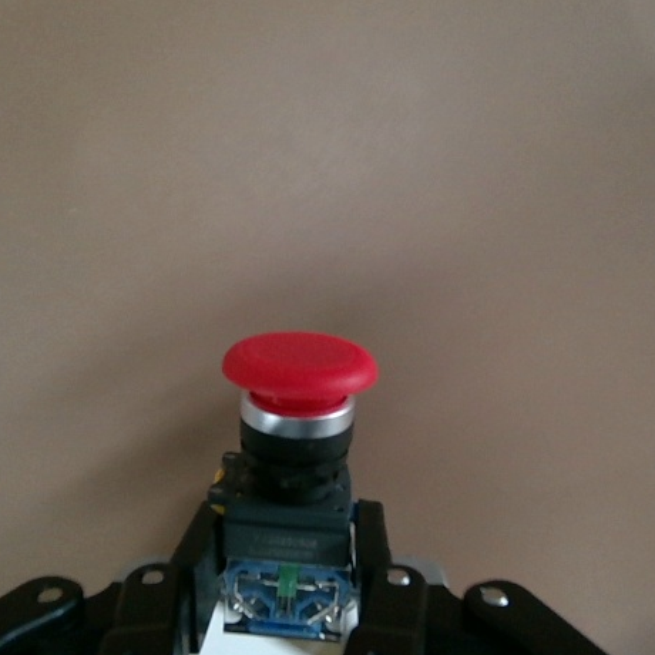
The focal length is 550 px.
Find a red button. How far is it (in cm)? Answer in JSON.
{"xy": [295, 372], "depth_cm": 14.7}
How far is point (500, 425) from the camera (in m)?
0.457
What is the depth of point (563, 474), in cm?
46.9
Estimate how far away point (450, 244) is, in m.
0.426
